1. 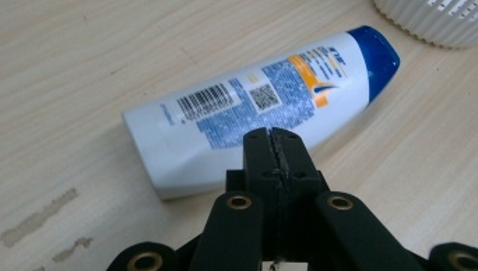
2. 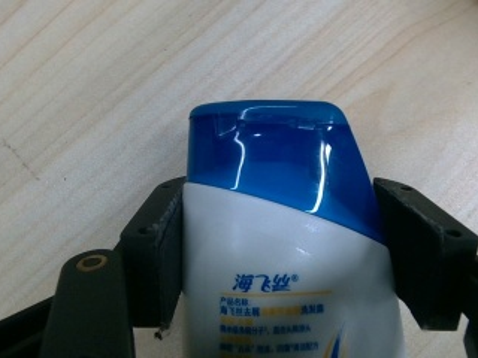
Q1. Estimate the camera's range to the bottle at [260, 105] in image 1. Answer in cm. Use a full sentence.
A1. From where the picture was taken, the bottle at [260, 105] in image 1 is about 15.9 cm away.

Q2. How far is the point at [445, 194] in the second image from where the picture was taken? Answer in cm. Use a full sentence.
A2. The depth of the point at [445, 194] in the second image is 10.7 cm.

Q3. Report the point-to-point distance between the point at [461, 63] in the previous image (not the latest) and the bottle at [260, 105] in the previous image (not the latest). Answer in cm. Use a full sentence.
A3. A string stretched from the point at [461, 63] in the previous image (not the latest) to the bottle at [260, 105] in the previous image (not the latest) would measure 19.0 cm.

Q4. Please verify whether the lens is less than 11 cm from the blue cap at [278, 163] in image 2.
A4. Yes.

